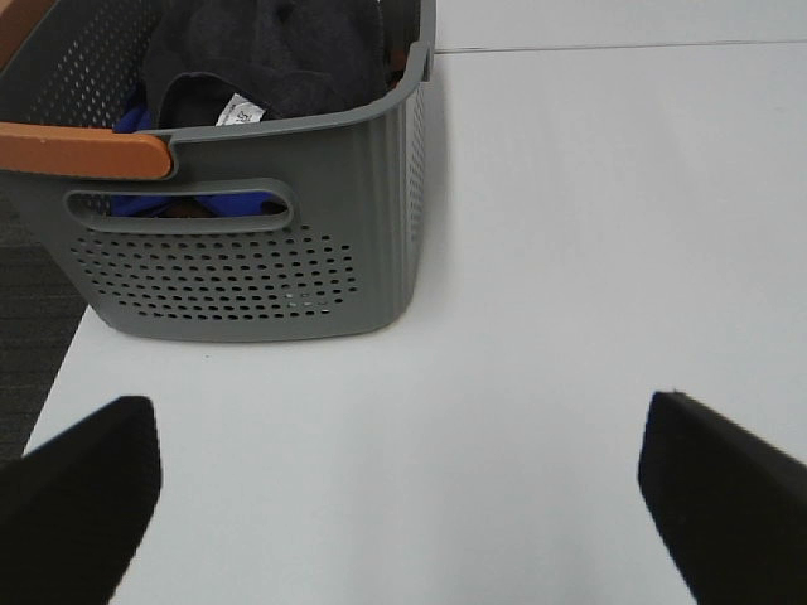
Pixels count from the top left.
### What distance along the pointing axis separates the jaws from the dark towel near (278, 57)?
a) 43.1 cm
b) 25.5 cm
a

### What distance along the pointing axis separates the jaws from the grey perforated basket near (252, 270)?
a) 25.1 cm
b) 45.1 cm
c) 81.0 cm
a

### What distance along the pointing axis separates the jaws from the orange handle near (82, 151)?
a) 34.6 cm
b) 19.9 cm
b

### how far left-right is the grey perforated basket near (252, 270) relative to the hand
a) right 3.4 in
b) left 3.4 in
b

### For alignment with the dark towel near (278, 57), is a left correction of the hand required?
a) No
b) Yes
b

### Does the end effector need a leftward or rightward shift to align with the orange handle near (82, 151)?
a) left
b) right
a

